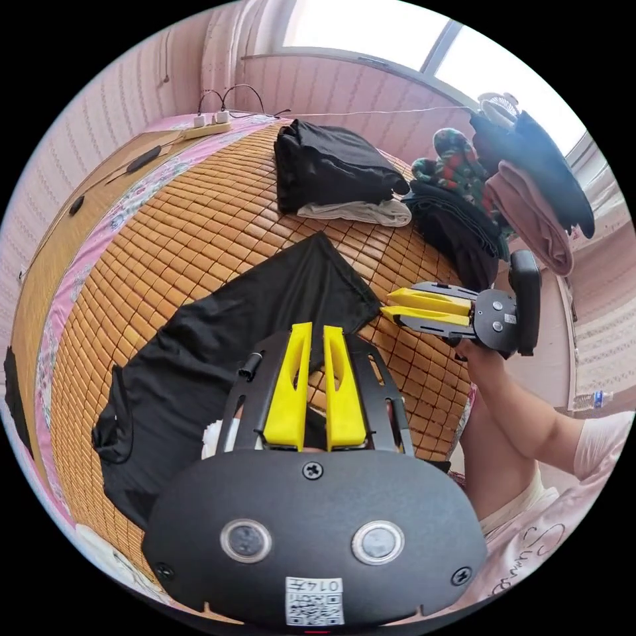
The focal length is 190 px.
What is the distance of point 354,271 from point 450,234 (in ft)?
0.910

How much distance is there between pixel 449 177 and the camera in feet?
0.976

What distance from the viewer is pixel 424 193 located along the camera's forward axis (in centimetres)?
34.5

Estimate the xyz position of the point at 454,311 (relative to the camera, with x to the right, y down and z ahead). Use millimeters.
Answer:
(193, -18, 225)

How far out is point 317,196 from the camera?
0.333 meters

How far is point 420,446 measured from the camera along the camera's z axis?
28.3 cm

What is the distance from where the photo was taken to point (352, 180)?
0.978 ft

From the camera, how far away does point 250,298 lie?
0.992 feet

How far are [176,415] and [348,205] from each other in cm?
54.7

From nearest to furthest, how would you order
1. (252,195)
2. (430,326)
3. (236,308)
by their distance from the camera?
(430,326) < (236,308) < (252,195)

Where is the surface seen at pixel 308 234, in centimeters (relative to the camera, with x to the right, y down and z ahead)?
(-2.3, -18.4, 35.8)

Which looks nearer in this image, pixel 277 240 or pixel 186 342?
pixel 186 342

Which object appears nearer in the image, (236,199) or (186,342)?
(186,342)

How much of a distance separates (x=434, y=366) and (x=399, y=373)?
0.292ft

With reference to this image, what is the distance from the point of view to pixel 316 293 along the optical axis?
323 mm

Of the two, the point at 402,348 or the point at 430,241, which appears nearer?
the point at 402,348

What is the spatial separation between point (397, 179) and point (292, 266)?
0.982 feet

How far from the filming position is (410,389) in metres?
0.308

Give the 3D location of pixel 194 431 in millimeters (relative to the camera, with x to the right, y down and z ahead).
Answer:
(-206, 176, 236)

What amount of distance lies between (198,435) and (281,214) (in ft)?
1.482

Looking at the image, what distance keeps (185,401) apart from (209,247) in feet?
0.949

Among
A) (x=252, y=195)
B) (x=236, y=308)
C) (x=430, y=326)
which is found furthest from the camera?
(x=252, y=195)

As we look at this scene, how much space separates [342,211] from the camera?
0.374m
